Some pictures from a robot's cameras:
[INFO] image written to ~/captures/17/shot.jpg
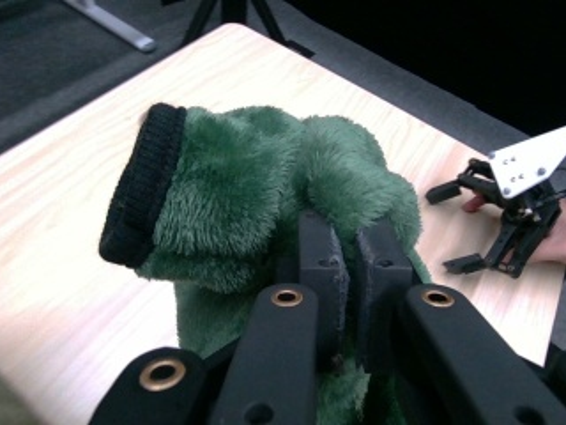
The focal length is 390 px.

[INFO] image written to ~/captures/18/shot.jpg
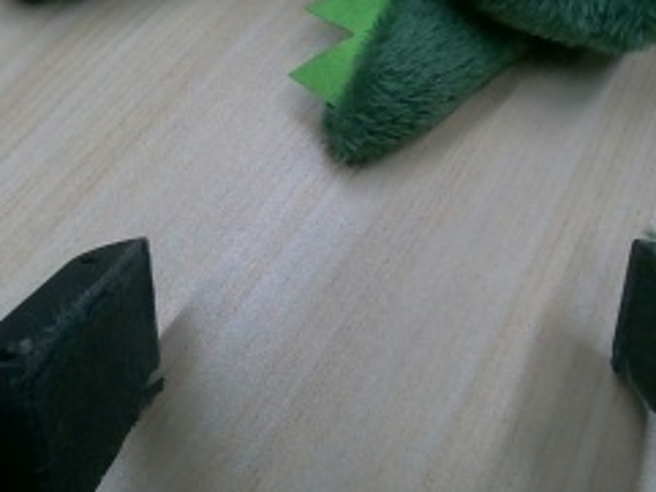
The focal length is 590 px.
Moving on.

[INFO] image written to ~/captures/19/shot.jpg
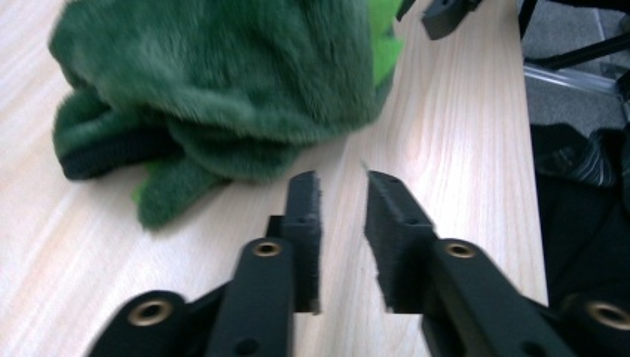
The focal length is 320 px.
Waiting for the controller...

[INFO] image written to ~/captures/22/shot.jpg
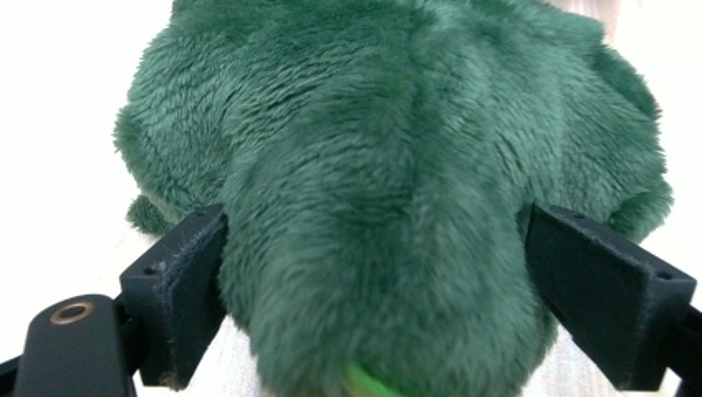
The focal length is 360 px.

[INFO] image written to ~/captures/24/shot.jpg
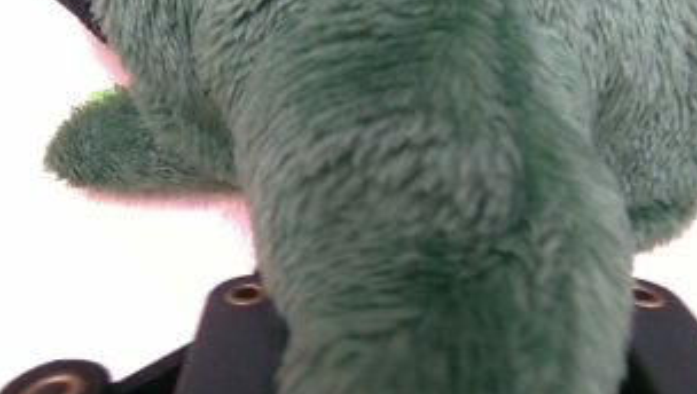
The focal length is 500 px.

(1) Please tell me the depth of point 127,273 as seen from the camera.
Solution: About 115 millimetres
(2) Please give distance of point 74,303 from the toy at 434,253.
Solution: About 87 millimetres
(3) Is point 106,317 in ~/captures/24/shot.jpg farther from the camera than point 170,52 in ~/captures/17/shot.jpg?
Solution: No
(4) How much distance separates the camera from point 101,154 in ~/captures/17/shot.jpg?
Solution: About 453 millimetres
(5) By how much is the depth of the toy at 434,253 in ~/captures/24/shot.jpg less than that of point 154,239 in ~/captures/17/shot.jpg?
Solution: 35 millimetres
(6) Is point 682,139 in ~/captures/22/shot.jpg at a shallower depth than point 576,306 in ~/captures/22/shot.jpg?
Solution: No
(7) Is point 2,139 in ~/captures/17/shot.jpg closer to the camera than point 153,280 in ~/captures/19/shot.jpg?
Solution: No
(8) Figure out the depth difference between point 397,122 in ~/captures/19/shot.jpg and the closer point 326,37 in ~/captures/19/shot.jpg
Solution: About 65 millimetres
